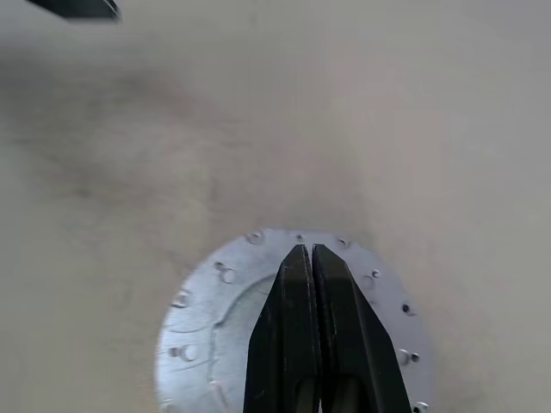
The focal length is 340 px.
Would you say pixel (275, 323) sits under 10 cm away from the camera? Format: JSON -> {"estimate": true}
